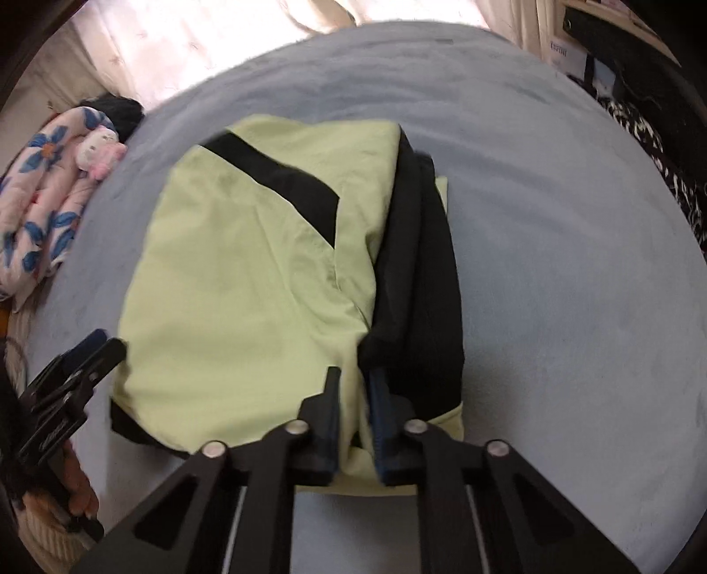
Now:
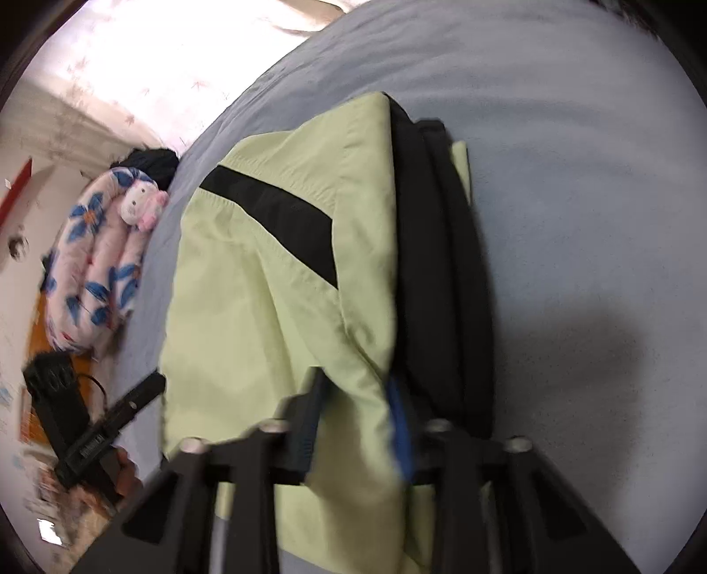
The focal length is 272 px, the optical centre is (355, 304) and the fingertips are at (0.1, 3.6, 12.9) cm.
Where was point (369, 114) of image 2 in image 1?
[386, 136]
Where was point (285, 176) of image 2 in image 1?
[301, 159]
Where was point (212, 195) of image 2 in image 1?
[216, 157]
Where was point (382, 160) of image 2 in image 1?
[388, 171]
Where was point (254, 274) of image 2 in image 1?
[255, 234]
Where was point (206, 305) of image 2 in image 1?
[195, 255]
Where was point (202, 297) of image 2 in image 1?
[191, 247]
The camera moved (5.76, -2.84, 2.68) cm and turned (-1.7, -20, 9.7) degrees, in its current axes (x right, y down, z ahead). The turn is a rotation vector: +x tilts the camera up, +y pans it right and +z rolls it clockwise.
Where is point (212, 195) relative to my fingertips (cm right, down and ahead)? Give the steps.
Match in image 1: (216, 157)
Lens distortion: large, but it has little effect on this depth
With the camera's turn undone = (216, 157) rotated by (1.7, 20, -9.7) degrees = (300, 180)
Parallax in x = 300 − 212 = 88 px
Pixels from centre = 300 − 355 = -55 px
Depth = (focal length × move right − pixels from centre × move ahead) ÷ parallax = (272 × 5.76 − (-55) × 2.68) ÷ 88 = (1566.72 − (-147.4)) ÷ 88 = 1714.12 ÷ 88 = 19.5 cm
Right of the camera ≈ -12.2 cm
Down from the camera ≈ -9.3 cm
Offset = (right, down, depth) − fingertips = (-12.2, -9.3, 19.5) − (0.1, 3.6, 12.9) = (-12.3, -12.9, 6.6) cm
Would the fingertips close on that exact spot? no
